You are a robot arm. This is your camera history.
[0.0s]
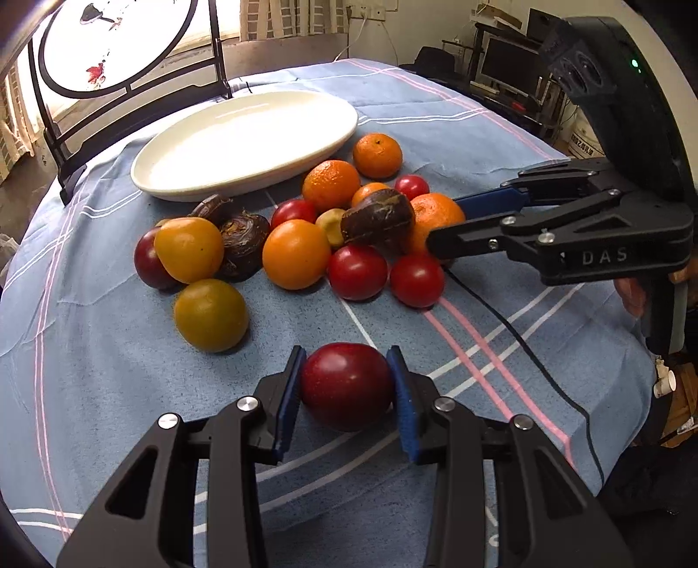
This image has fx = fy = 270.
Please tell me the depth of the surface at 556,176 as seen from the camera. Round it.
12 centimetres
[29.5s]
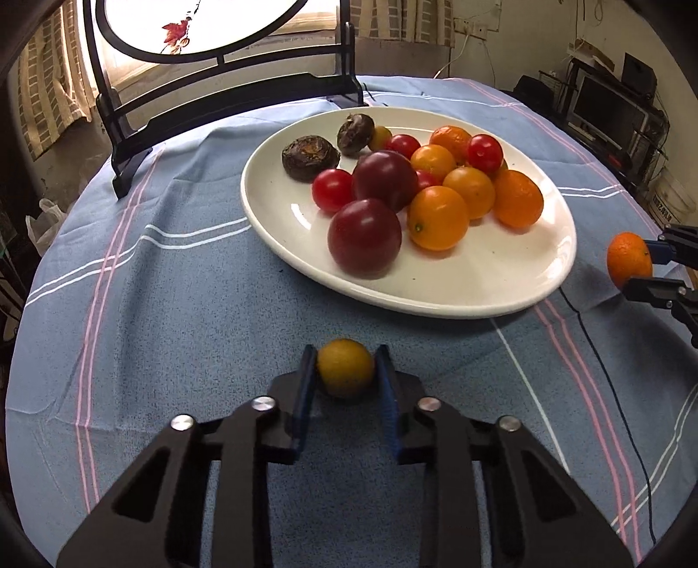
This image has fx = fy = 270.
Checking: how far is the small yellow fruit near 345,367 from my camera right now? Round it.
11 centimetres
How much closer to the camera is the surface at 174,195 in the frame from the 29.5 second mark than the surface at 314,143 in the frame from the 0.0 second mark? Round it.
5 centimetres
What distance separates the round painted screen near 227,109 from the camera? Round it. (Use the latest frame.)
28 centimetres
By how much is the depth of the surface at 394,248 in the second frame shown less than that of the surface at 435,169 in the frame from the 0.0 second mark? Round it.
8 centimetres
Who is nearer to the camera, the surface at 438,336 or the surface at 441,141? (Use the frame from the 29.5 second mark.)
the surface at 438,336
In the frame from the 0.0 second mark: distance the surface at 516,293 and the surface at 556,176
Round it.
8 centimetres
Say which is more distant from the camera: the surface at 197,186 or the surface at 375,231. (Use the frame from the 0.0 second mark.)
the surface at 197,186
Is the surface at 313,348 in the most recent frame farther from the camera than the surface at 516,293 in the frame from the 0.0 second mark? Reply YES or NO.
NO
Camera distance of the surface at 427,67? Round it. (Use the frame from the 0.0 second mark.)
91 centimetres
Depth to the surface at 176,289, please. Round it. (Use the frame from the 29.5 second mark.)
15 centimetres
